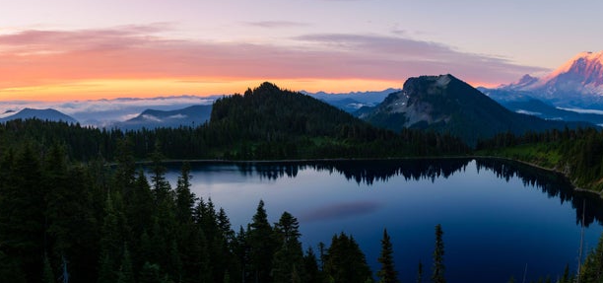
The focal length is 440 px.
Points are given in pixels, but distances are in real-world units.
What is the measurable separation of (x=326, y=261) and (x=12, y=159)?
173ft

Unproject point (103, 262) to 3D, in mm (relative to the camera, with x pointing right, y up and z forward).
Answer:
(-25315, -15507, 55378)

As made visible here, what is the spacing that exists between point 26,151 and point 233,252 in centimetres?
3582

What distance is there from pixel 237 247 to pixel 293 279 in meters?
20.7

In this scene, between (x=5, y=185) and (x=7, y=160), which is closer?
(x=5, y=185)

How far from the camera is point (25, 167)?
60802mm

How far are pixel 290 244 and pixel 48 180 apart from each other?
118ft

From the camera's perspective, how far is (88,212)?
62.5 metres

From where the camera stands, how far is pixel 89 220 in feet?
202

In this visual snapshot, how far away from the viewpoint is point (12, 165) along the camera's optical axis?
66246 mm

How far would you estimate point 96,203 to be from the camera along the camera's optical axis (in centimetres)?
7706

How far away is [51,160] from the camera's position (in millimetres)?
63149

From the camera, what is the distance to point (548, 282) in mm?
78315

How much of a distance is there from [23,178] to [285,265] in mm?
38692

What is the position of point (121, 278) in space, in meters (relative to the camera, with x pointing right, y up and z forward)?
(-20.37, -15.49, 49.01)

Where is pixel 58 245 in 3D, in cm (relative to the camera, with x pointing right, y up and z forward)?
(-3171, -1349, 5626)

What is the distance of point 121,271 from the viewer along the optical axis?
51.3 meters

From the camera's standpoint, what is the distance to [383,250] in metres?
63.6

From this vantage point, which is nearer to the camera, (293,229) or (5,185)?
(5,185)

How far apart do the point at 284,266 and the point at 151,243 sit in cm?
1942

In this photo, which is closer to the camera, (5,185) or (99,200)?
(5,185)
